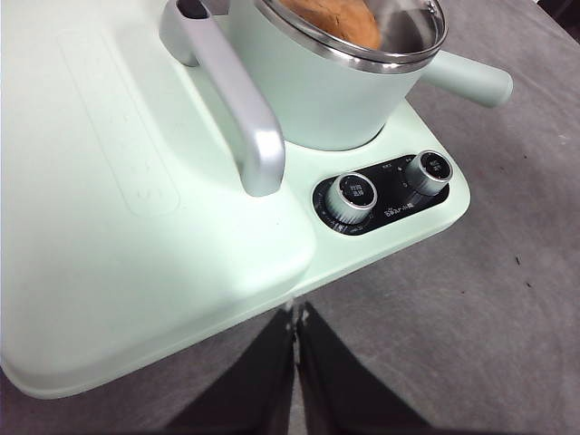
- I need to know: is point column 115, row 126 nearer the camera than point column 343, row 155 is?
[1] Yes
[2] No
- [1]
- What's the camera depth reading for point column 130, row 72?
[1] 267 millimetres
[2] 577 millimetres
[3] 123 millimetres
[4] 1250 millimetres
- [1]
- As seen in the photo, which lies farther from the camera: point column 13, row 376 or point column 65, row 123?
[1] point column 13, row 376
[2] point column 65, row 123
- [2]
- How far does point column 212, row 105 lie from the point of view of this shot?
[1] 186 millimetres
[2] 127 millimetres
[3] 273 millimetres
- [3]
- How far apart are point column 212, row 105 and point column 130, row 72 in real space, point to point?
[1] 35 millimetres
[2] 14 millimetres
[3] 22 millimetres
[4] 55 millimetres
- [4]
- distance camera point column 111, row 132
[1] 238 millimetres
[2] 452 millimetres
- [1]
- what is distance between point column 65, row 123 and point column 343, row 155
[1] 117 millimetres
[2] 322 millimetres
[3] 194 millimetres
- [3]
